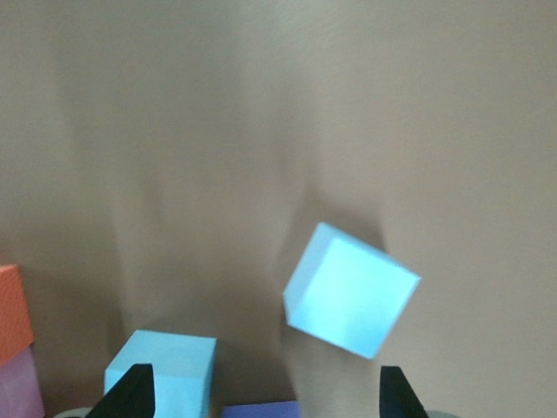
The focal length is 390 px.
Please say if the purple block near (258, 416) is on the left or right of the tool.
=> left
What's the z-distance of the purple block near (258, 416) from the camera, in millimeters?
=> roughly 292 mm
image from the wrist: is it up or down to get on the purple block near (258, 416)
=> down
